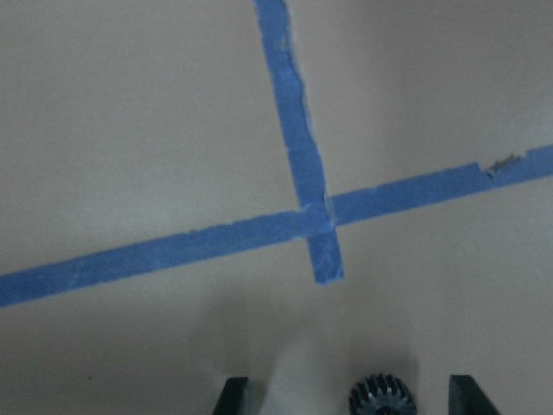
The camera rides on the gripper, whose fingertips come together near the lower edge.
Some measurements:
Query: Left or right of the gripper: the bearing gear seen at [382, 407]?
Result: right
